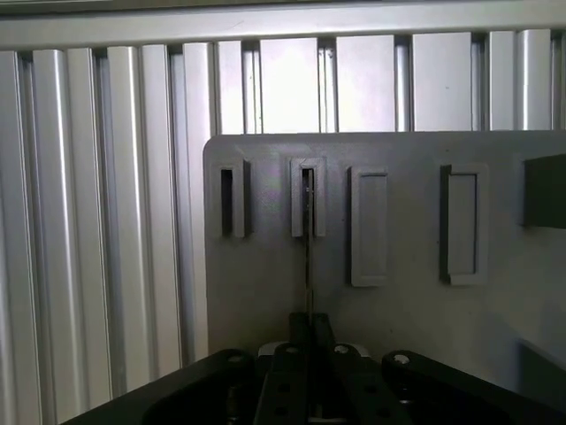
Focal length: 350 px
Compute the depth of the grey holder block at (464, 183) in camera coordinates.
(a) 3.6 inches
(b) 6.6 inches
b
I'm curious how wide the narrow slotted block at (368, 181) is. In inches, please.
0.7 inches
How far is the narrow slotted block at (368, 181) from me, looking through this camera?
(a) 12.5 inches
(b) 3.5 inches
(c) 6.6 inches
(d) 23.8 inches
c
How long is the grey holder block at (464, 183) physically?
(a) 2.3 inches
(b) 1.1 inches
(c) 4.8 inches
a
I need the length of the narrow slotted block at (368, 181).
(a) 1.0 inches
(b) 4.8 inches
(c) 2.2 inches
c
